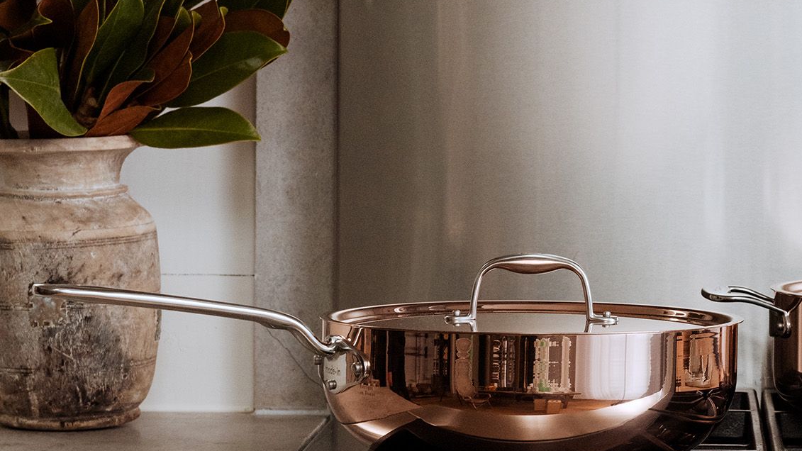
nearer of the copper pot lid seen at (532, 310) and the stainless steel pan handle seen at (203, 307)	the stainless steel pan handle
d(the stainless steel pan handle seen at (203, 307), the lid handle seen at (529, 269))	0.22 m
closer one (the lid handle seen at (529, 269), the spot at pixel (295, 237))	the lid handle seen at (529, 269)
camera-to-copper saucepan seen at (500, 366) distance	1.06 m
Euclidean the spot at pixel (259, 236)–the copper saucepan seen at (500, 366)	0.47 m
